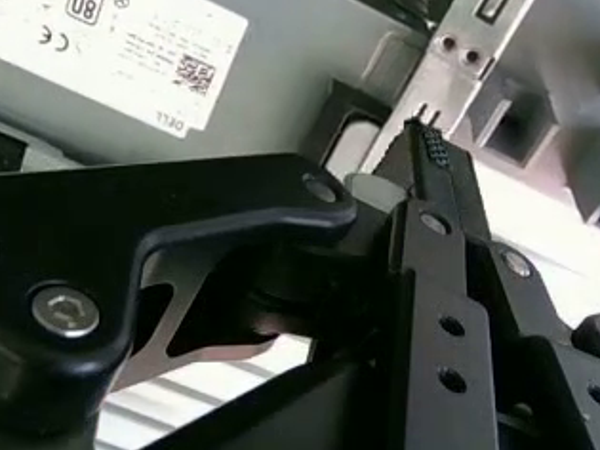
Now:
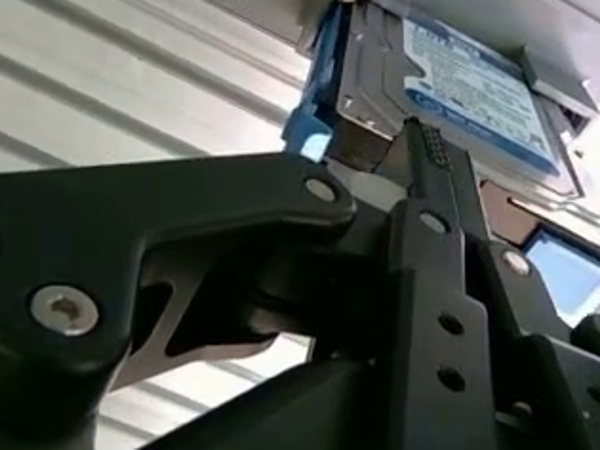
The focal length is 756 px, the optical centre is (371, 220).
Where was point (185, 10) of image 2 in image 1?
hidden
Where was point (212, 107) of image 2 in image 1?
hidden
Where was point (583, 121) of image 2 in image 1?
out of view
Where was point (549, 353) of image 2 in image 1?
on the gripper
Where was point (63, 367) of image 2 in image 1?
on the gripper
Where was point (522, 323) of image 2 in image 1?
on the gripper
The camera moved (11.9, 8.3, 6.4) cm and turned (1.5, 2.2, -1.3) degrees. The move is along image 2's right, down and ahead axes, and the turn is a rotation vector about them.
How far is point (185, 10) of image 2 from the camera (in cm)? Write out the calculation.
Same point in image 1: hidden, so can't triangulate
Estimated depth ≈ 34.3 cm
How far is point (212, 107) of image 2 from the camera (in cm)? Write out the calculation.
Same point in image 1: hidden, so can't triangulate
Estimated depth ≈ 36.7 cm
